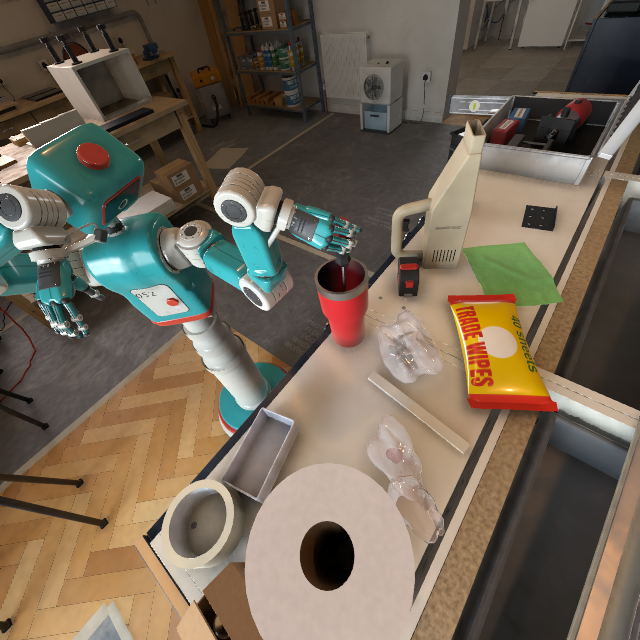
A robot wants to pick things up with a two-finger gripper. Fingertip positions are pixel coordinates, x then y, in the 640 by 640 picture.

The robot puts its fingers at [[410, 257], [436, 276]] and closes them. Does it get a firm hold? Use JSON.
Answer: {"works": false, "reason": "slips"}

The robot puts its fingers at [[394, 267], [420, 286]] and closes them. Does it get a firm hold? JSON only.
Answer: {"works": true}

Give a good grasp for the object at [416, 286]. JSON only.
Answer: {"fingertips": [[394, 277], [422, 275]]}

